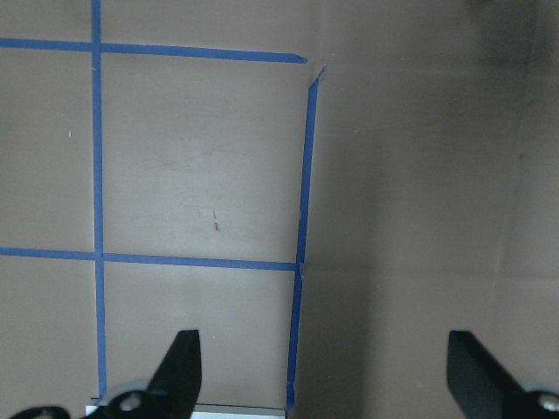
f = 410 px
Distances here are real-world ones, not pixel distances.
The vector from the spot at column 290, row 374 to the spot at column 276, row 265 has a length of 14 centimetres.
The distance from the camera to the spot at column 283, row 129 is 46 centimetres.
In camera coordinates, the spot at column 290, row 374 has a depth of 51 centimetres.
